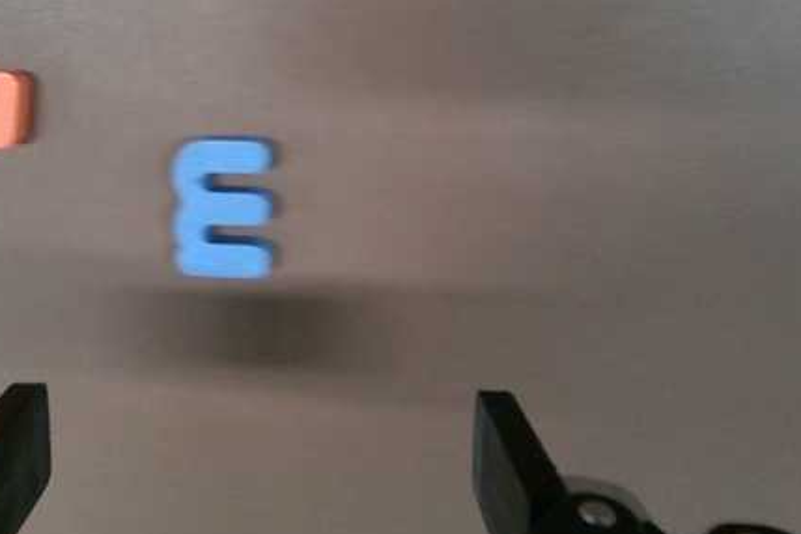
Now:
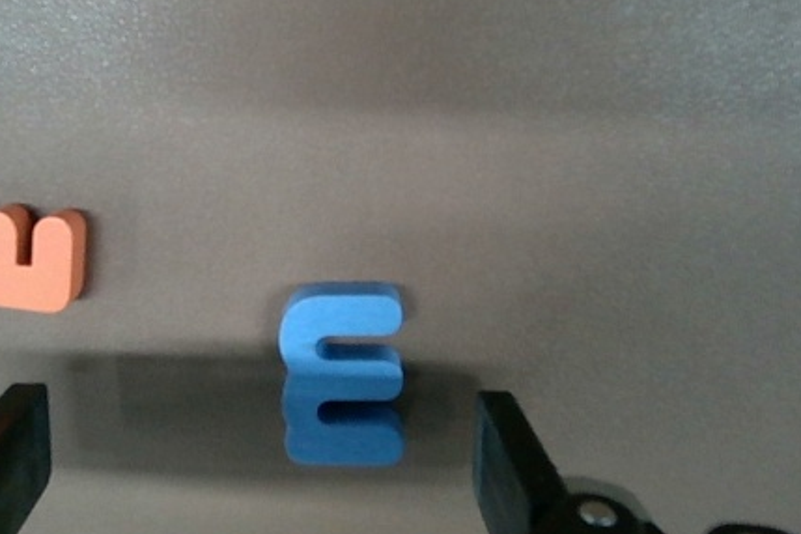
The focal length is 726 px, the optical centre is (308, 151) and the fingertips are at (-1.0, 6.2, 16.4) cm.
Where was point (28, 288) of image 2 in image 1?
out of view
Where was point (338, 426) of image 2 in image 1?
[216, 245]
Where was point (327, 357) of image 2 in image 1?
[210, 190]
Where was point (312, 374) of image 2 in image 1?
[197, 202]
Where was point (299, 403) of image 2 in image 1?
[186, 226]
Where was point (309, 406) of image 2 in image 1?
[193, 228]
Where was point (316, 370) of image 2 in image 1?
[200, 199]
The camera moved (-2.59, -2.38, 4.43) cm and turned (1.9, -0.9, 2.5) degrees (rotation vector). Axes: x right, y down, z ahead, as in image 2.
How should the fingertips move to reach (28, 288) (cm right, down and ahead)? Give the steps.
Match in image 1: out of view, so can't triangulate
Depth ≈ 14.5 cm
Right of the camera = (x − centre x) × depth ÷ focal length = (28 − 308) × 14.5 ÷ 726 = -5.6 cm
Down from the camera = (y − centre y) × depth ÷ focal length = (288 − 151) × 14.5 ÷ 726 = 2.7 cm
Offset = (right, down, depth) − fingertips = (-5.6, 2.7, 14.5) − (-1.0, 6.2, 16.4) = (-4.6, -3.5, -1.9) cm
Would the fingertips close on that exact spot? no
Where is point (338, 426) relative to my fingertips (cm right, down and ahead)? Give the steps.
Match in image 1: (216, 245)
Lens distortion: small
Without the rotation = (216, 245) rotated by (-1.9, 0.9, -2.5) degrees = (232, 273)
Shift in y = 273 − 426 = -153 px
Pixels from centre = 273 − 151 = 122 px
Depth = (focal length × move down − pixels from centre × move ahead) ÷ shift = (726 × (-2.38) − 122 × 4.43) ÷ (-153) = (-1727.88 − 540.46) ÷ (-153) = -2268.34 ÷ (-153) = 14.8 cm
Right of the camera = (x − centre x) × depth ÷ focal length = (338 − 308) × 14.8 ÷ 726 = 0.6 cm
Down from the camera = (y − centre y) × depth ÷ focal length = (426 − 151) × 14.8 ÷ 726 = 5.6 cm
Offset = (right, down, depth) − fingertips = (0.6, 5.6, 14.8) − (-1.0, 6.2, 16.4) = (1.6, -0.6, -1.6) cm
Would the fingertips close on that exact spot? yes
